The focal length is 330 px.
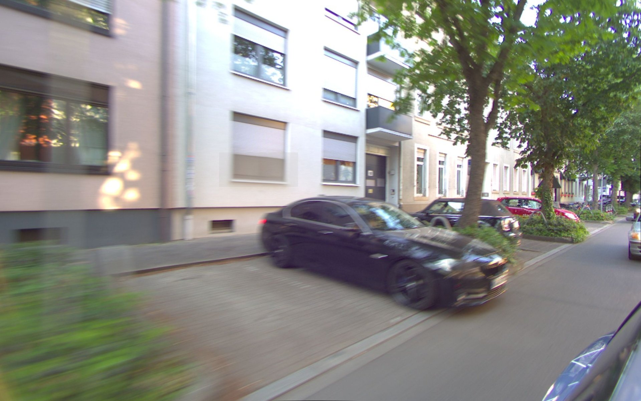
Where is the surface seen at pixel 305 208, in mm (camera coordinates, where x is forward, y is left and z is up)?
(6729, 208, -234)

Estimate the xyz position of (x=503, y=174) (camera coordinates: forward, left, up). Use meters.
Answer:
(25.73, -14.57, 1.68)

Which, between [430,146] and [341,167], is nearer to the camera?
[341,167]

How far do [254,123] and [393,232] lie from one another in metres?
6.75

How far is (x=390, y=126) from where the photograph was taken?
550 inches

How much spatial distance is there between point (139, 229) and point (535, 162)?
13732mm

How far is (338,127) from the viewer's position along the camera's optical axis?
12.7 metres

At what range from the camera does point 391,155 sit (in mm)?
16101

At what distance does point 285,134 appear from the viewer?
1105 cm

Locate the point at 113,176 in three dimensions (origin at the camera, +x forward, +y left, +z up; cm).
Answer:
(754, 462, 43)

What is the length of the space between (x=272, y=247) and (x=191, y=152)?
12.3 feet

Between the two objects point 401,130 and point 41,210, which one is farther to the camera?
point 401,130

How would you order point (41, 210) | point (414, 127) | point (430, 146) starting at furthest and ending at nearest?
point (430, 146)
point (414, 127)
point (41, 210)

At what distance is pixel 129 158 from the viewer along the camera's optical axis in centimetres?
776

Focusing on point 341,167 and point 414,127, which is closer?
point 341,167

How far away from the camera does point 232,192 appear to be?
9.67 meters

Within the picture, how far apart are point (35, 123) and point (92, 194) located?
6110 mm

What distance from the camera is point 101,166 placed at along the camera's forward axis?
7.53 metres

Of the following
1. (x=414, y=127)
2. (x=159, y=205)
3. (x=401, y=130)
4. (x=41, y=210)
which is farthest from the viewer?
(x=414, y=127)

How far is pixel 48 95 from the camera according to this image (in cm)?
690

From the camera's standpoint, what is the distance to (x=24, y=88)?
259 inches

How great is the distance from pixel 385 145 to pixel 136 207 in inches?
446

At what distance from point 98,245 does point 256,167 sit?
4.60 m
